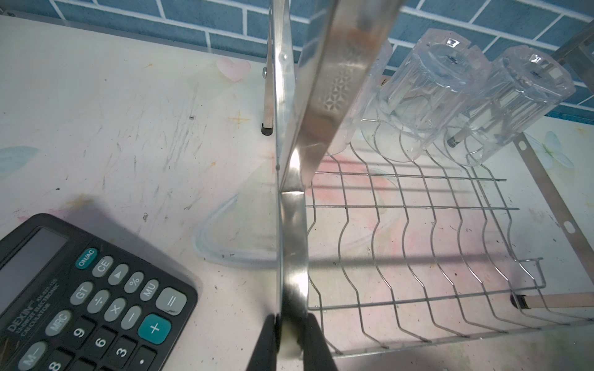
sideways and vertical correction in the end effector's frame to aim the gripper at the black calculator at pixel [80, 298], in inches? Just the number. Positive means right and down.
[-6.5, 2.0]
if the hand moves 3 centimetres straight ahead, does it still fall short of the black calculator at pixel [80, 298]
yes
